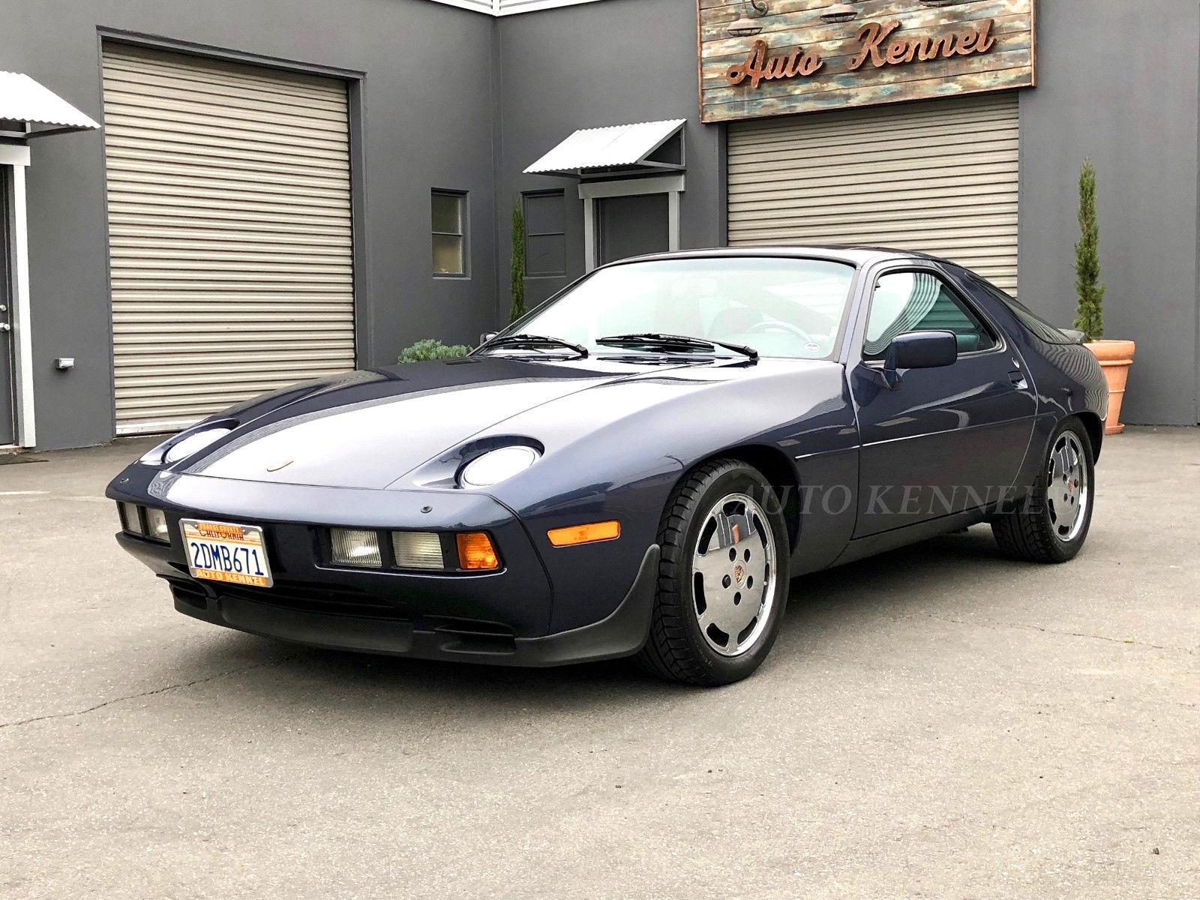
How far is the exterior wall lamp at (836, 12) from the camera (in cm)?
1328.1
